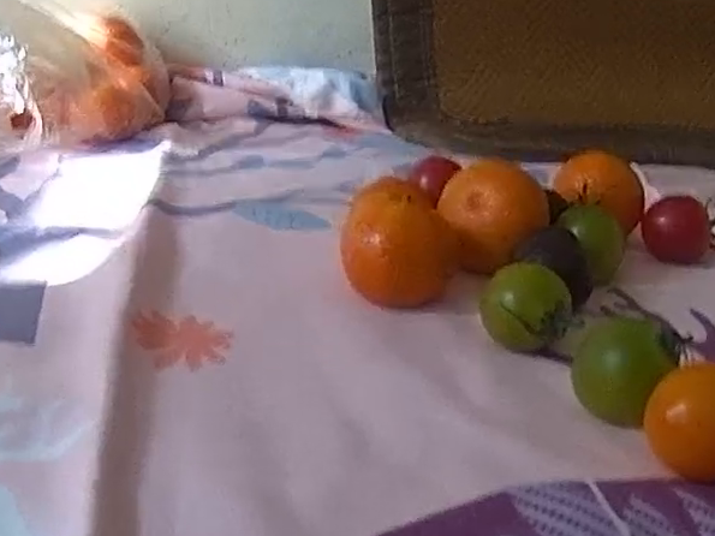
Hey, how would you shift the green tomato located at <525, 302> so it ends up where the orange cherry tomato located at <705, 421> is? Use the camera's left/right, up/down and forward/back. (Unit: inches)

Right 1.3 inches; down 1.2 inches; back 2.2 inches

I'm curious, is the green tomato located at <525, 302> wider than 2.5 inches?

No

